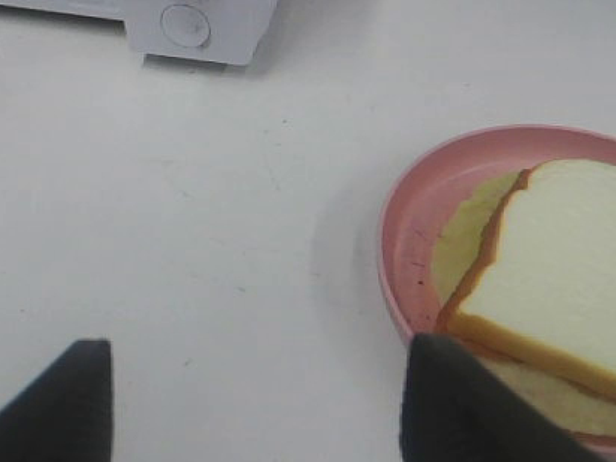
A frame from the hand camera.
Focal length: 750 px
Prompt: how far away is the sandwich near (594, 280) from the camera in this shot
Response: 0.381 m

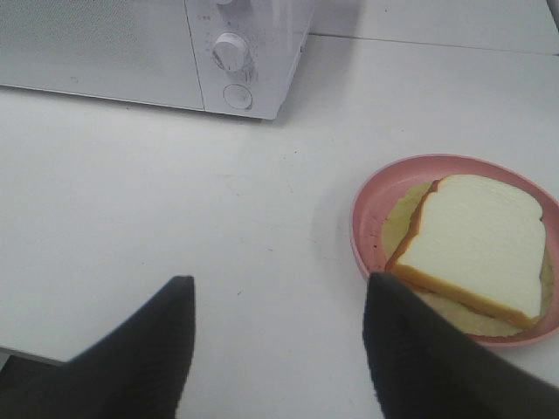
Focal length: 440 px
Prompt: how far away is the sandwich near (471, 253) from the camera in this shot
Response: 0.363 m

